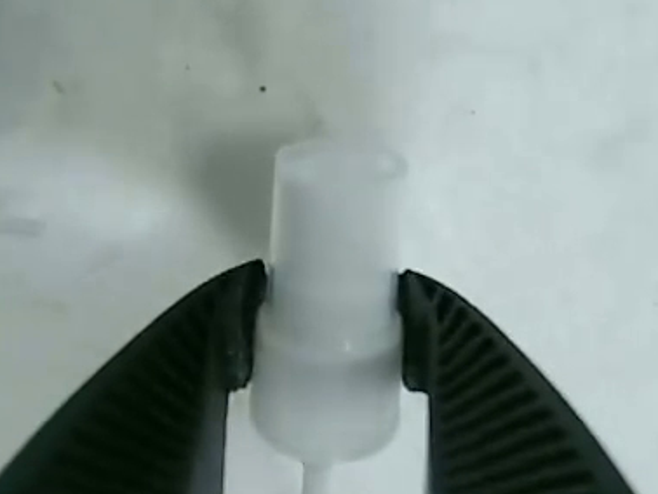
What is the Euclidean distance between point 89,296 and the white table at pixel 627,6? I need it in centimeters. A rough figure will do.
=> ~11 cm
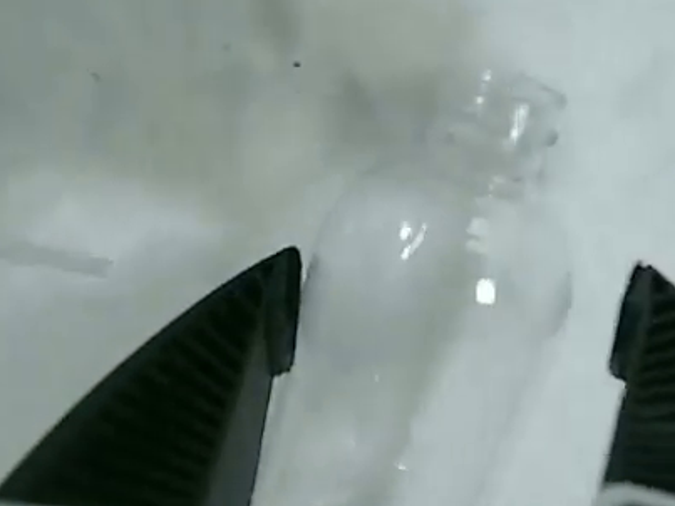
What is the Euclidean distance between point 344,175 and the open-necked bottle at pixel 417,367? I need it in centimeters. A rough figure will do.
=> ~5 cm
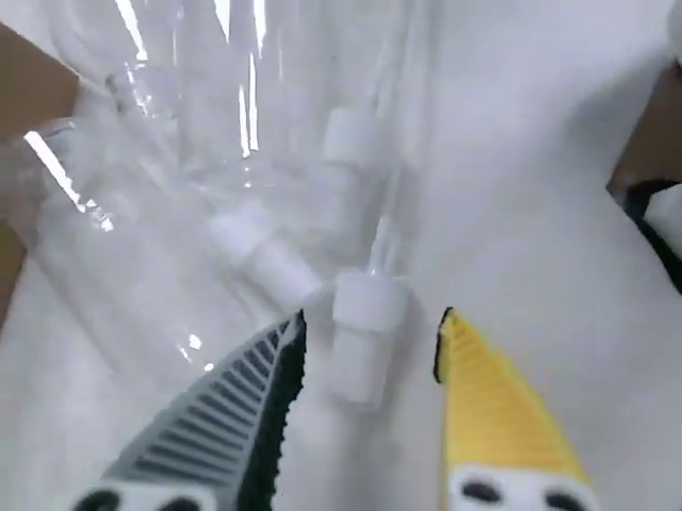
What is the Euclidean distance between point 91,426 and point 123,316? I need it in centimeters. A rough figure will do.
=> ~4 cm
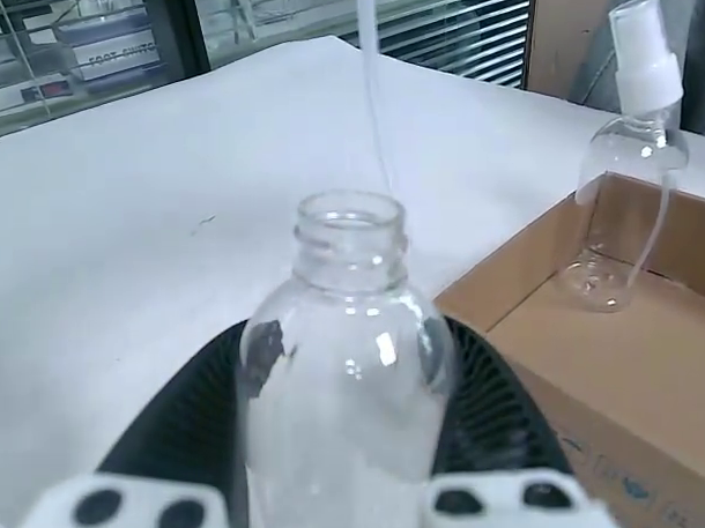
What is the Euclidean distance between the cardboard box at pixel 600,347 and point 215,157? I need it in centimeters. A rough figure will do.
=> ~35 cm
